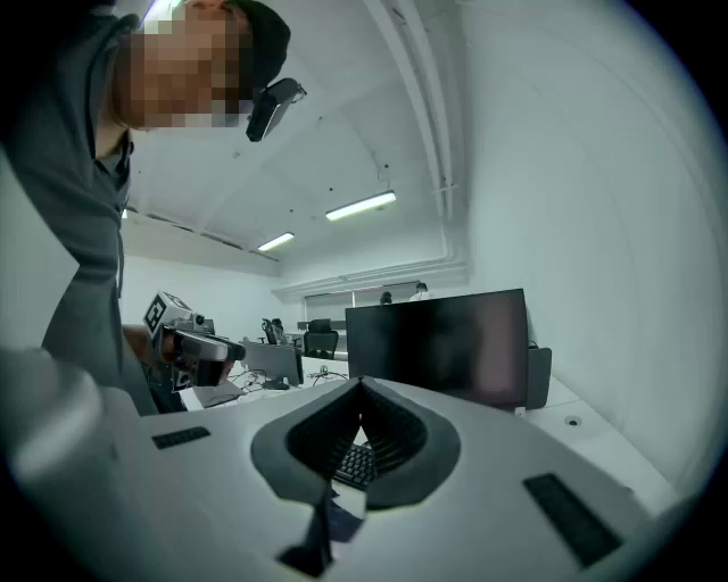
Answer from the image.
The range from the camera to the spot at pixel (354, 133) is six feet.
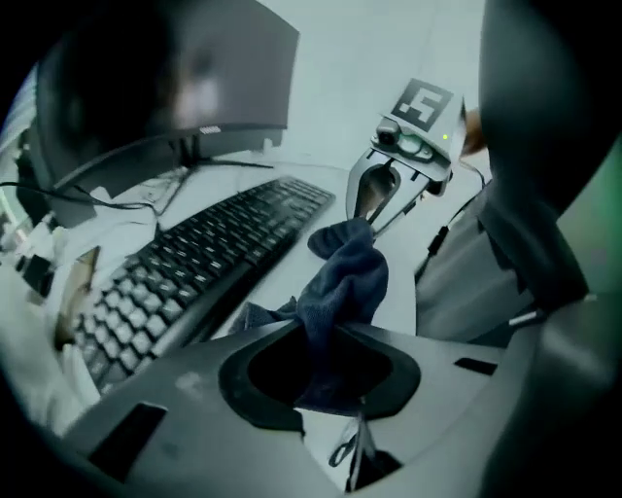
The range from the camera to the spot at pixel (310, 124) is two feet.
